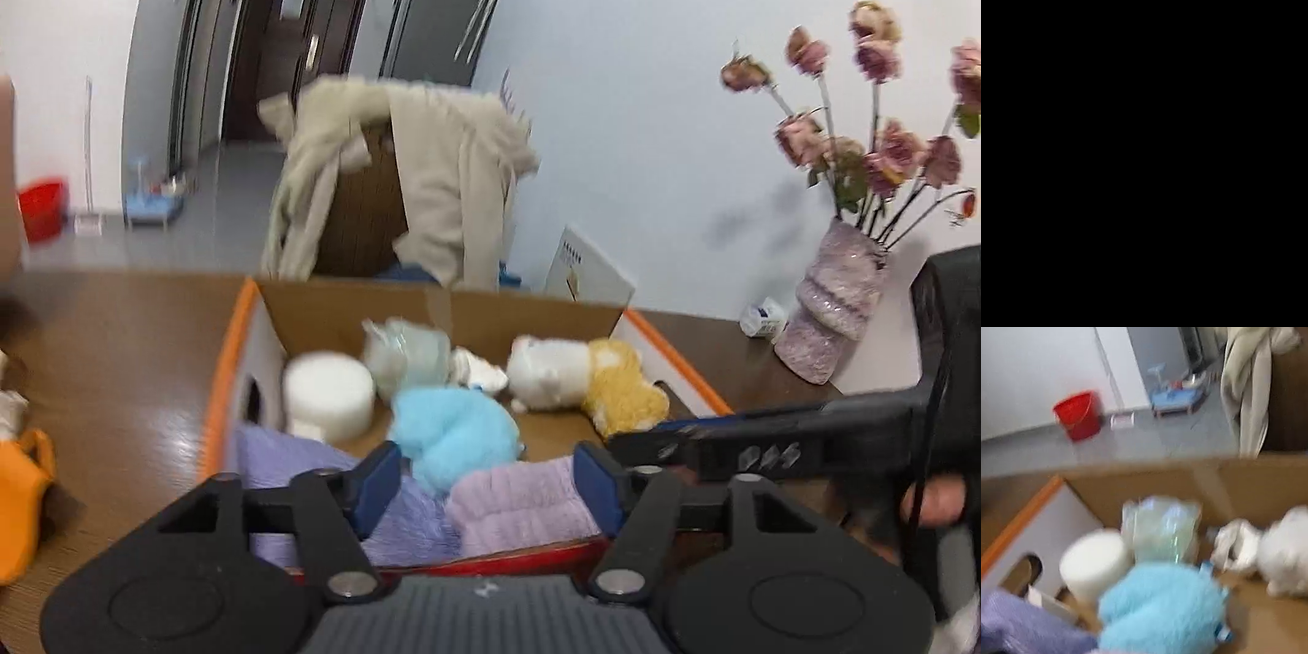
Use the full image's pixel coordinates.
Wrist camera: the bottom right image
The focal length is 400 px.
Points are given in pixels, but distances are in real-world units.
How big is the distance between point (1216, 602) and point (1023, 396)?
3351 mm

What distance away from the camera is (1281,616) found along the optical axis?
0.797 feet

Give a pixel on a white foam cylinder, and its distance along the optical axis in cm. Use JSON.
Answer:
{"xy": [1095, 566], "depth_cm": 30.7}

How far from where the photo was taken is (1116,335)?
262.1 cm

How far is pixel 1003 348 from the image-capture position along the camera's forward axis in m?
3.047

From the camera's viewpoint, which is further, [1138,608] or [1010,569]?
[1010,569]

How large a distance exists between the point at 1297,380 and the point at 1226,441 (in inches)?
54.93

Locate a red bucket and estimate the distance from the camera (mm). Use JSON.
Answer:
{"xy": [1077, 414], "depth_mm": 2890}

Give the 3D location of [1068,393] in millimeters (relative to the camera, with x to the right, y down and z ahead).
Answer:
(-614, -779, 3065)

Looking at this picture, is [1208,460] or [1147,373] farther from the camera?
[1147,373]

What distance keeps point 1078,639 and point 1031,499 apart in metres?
0.317

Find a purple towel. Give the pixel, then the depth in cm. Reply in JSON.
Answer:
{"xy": [1031, 641], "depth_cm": 24.0}

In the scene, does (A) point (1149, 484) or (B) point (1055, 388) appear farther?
(B) point (1055, 388)

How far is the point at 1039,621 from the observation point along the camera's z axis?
0.835ft

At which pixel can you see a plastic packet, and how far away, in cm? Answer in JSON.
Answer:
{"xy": [1162, 529], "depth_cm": 29.0}

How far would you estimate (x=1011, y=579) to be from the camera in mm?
307

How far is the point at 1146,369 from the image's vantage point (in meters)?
2.806

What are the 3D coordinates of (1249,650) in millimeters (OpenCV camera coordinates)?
(66, 100, 230)

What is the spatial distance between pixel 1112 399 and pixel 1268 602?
281.2 centimetres

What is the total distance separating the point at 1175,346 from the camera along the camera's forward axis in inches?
126.51

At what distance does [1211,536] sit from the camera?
327mm
